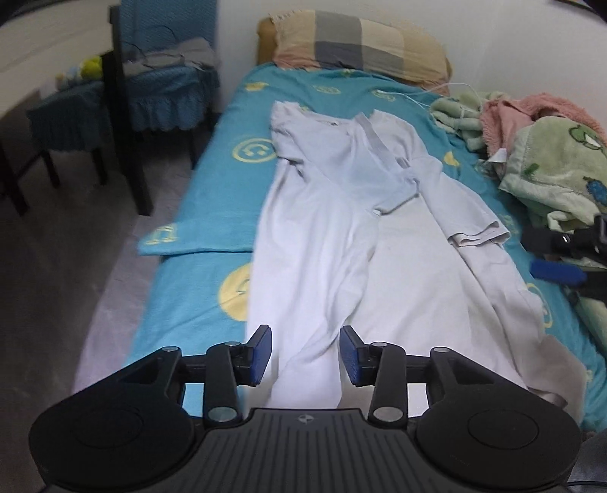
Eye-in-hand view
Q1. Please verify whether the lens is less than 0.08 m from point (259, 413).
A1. yes

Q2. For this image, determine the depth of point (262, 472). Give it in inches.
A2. 1.7 in.

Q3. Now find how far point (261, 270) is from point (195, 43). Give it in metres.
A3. About 1.158 m apart.

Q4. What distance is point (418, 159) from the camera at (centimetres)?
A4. Roughly 43.2 cm from the viewpoint.

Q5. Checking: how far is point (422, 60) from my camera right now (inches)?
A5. 32.6 in or so.

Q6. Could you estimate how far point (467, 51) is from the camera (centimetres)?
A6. Depth: 91.4 cm.

